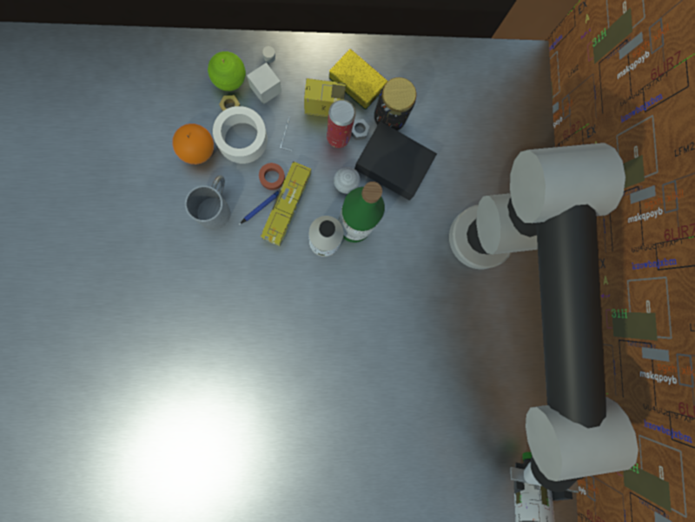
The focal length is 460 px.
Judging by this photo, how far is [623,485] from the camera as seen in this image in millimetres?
844

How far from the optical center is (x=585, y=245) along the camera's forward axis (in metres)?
0.651

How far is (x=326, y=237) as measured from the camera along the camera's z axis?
859mm

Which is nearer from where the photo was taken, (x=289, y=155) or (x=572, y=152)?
(x=572, y=152)

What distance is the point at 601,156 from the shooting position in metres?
0.642

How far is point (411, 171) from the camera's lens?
989mm

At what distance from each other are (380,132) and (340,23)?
2.024 feet

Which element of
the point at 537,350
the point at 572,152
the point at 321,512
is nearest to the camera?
the point at 572,152

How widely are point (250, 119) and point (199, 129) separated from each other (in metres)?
0.110

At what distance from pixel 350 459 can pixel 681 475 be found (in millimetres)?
575

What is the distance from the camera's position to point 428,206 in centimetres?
103.3

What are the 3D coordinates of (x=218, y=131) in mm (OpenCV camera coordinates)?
(-270, -270, 963)

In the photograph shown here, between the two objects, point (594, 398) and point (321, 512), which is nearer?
point (594, 398)

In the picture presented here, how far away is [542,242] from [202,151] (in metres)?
0.670

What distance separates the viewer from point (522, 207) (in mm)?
697

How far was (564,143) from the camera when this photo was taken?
103.4cm

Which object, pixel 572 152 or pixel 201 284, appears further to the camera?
pixel 201 284

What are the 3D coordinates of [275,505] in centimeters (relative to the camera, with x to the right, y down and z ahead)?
(-14.7, 50.0, 94.3)

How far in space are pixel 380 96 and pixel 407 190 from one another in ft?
0.656

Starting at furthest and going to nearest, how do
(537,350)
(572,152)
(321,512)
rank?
(537,350) > (321,512) > (572,152)

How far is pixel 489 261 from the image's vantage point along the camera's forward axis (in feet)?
3.265

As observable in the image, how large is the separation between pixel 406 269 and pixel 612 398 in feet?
1.533

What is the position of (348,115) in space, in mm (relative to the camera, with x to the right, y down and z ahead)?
(3, -284, 900)
